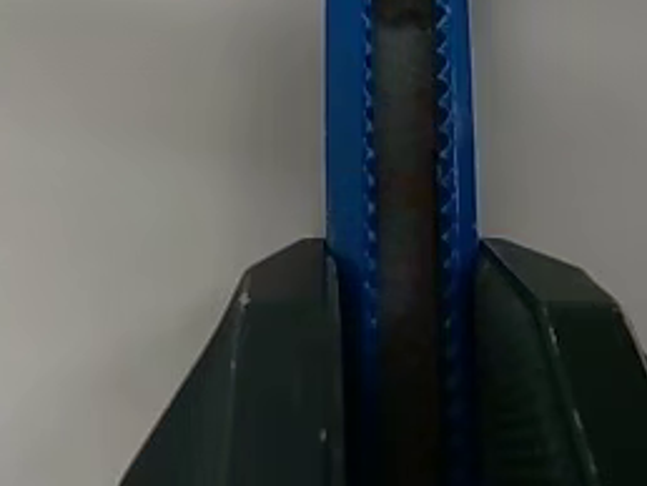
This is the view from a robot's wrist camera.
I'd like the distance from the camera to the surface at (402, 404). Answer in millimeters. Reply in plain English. That's 90 mm.
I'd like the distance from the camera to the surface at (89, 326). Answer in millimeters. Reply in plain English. That's 106 mm.
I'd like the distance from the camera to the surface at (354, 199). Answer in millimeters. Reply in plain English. That's 94 mm.
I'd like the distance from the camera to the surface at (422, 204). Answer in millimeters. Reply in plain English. That's 95 mm.
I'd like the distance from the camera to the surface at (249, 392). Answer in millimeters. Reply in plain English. That's 69 mm.
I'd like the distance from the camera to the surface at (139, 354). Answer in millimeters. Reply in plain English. That's 106 mm.
